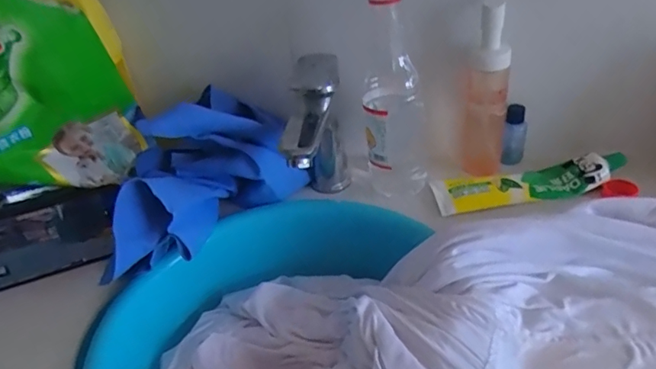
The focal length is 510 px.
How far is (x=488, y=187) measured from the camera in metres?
0.556

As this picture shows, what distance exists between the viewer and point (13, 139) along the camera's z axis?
0.487 metres

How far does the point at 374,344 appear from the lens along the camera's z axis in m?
0.405

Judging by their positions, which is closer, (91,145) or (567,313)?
(567,313)

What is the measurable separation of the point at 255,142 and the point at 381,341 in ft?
0.816

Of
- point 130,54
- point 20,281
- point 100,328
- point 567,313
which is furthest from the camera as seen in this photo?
point 130,54

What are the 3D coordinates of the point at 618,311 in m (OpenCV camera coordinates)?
(0.238, 0.104, 0.416)

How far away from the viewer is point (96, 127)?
1.773 feet

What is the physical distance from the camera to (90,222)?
51.9cm

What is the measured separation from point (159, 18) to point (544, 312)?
2.260 ft

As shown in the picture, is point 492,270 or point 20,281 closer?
point 492,270

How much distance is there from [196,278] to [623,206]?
16.90 inches

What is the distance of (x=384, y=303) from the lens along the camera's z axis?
44.4 centimetres

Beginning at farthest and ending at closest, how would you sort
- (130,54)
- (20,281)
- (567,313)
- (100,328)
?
1. (130,54)
2. (20,281)
3. (100,328)
4. (567,313)

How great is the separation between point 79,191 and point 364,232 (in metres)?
0.307

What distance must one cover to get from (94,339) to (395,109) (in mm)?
380

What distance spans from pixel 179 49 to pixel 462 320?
2.332 feet

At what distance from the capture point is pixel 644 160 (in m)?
0.597

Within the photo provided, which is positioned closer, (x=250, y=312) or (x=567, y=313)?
(x=567, y=313)

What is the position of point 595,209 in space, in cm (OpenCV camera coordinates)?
(24.7, 2.3, 46.8)

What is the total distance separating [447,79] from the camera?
0.564m

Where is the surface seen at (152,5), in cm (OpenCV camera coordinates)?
(-26.2, -26.6, 75.5)

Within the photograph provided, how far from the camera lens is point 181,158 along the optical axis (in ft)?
1.839
